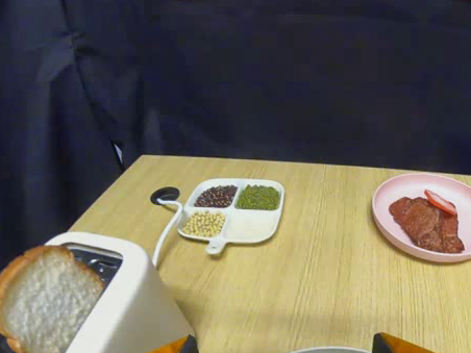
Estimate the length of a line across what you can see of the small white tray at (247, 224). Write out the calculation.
Actual size ≈ 15.8 cm
Opposite edges: (181, 216), (280, 216)
Size in pixels = 280 − 181 = 99 px
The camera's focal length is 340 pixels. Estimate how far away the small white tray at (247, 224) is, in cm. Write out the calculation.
Depth = focal length × actual size ÷ size in pixels = 340 × 15.8 ÷ 99 = 54.3 cm
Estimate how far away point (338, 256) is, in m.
0.462
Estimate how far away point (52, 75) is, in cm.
67.3
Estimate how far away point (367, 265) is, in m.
0.445
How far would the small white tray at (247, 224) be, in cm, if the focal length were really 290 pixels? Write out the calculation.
Depth = focal length × actual size ÷ size in pixels = 290 × 15.8 ÷ 99 = 46.3 cm
